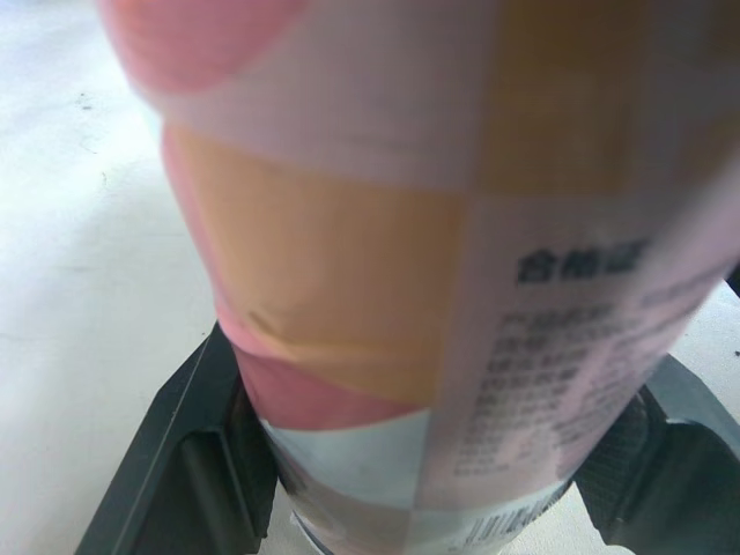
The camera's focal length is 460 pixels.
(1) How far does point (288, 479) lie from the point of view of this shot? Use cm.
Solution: 6.9 centimetres.
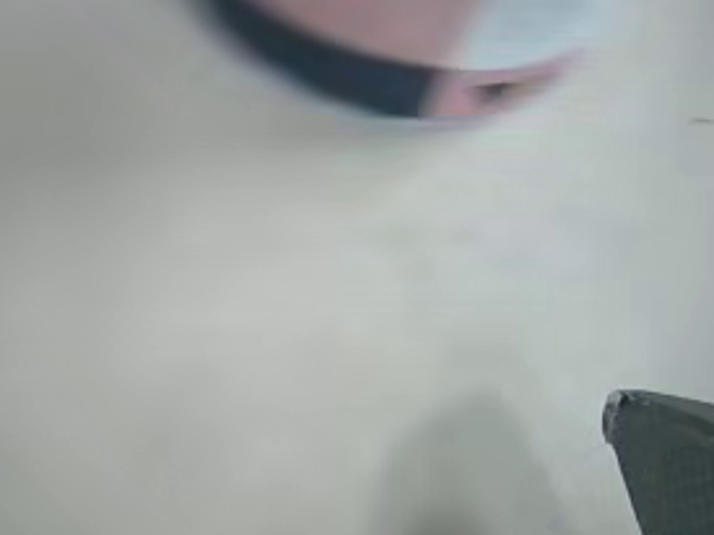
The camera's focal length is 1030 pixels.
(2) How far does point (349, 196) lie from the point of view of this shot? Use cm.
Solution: 14.9 centimetres.
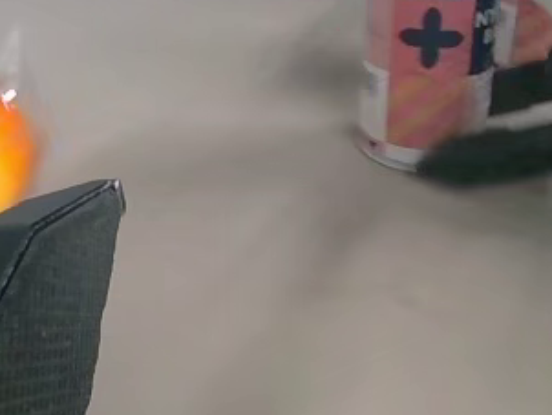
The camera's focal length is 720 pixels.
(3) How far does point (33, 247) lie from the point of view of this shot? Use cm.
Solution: 7.4 centimetres.
